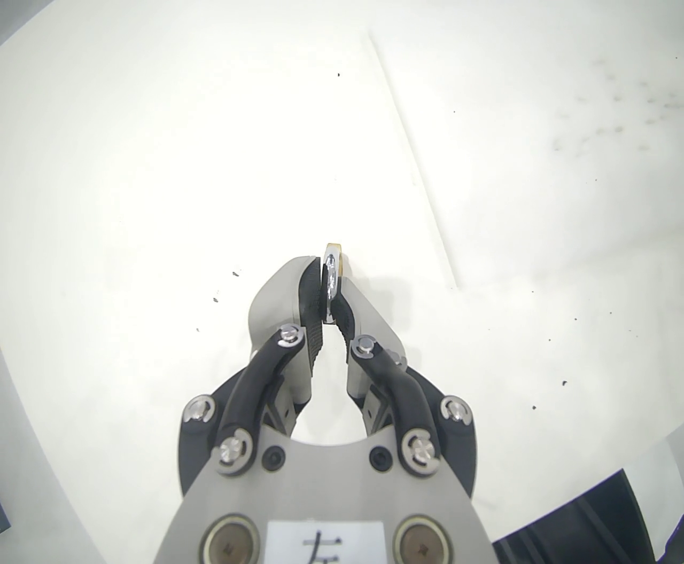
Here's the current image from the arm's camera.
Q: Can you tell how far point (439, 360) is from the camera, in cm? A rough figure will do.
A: I'd say 17 cm.
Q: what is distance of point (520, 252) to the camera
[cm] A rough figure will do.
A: Approximately 17 cm.
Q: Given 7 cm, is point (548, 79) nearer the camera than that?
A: no
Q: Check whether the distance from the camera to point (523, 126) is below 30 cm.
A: yes
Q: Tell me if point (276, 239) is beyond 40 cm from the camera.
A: no
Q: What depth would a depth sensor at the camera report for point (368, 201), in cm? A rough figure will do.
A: Looks like 18 cm.
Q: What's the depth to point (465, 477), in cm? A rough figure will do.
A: Roughly 6 cm.
